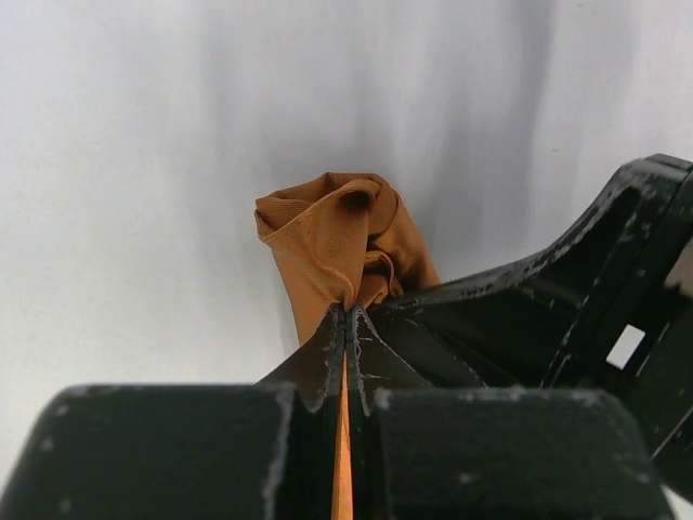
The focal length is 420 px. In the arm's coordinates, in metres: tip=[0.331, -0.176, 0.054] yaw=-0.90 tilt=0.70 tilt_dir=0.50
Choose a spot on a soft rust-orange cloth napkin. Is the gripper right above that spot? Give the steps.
Soft rust-orange cloth napkin: at (342, 237)
Where the gripper would land: (331, 279)
Offset right in the picture ≈ 0.001 m
Offset up in the picture ≈ 0.024 m
Picture right, in the arm's axes = (cos(yaw), sin(yaw)) = (cos(-0.90), sin(-0.90)) = (0.622, -0.783)
Picture up, in the arm's axes = (-sin(yaw), cos(yaw)) = (0.783, 0.622)
Move = offset right * picture right + offset up * picture up = 0.001 * (0.622, -0.783) + 0.024 * (0.783, 0.622) = (0.019, 0.014) m
New position = tip + move = (0.331, -0.176) + (0.019, 0.014) = (0.350, -0.162) m
Distance to move = sqrt(0.019^2 + 0.014^2) = 0.024 m
Lined up (within 0.02 m)? 0.024 >= 0.02, so no
